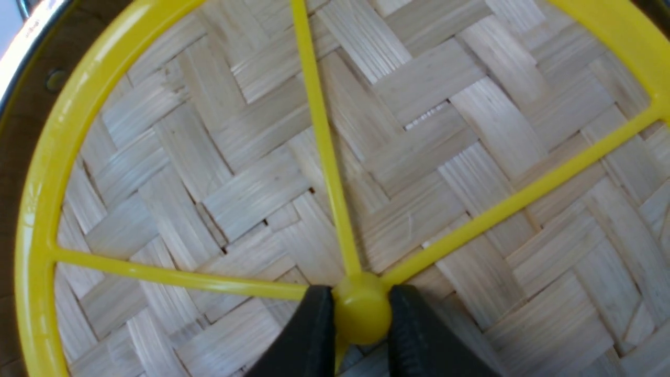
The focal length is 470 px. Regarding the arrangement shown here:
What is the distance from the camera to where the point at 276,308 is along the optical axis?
0.122 meters

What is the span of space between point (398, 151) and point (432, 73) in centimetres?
2.2

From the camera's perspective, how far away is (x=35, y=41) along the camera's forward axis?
13.9 cm

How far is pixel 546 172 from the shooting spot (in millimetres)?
117

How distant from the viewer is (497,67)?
4.75 inches

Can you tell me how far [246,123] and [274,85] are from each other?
13 millimetres

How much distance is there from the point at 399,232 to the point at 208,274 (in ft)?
0.168

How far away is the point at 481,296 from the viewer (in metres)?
0.117

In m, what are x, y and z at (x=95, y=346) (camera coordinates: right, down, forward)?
(-0.070, 0.042, 0.134)

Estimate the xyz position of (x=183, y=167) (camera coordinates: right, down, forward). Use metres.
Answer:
(-0.042, -0.008, 0.123)

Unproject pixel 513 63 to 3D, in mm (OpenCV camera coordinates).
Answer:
(42, -34, 120)

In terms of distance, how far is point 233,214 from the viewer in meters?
0.124

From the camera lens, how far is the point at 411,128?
124 millimetres

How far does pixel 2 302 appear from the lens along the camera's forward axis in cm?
14.0

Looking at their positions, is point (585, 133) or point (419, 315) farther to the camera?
point (585, 133)

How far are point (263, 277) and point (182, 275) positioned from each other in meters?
0.021

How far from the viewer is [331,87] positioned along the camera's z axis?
0.413 feet

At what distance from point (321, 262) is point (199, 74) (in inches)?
2.36

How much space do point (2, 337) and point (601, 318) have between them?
164mm

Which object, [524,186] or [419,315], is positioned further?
[524,186]

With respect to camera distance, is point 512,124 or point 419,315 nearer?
point 419,315
